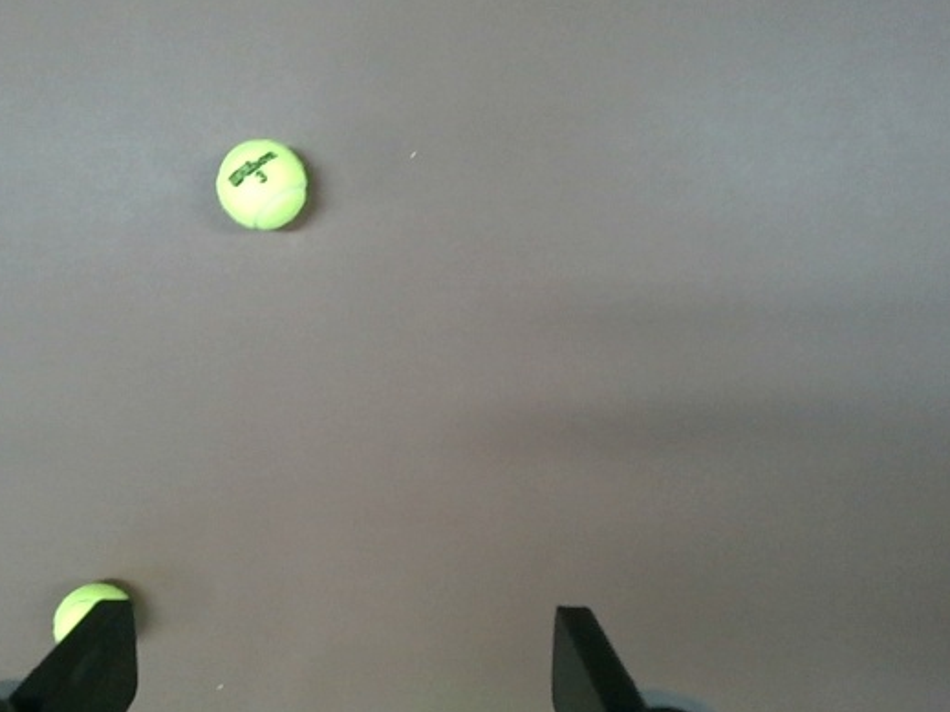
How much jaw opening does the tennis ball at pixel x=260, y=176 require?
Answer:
0.07 meters.
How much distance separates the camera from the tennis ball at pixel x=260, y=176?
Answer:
0.53 meters.
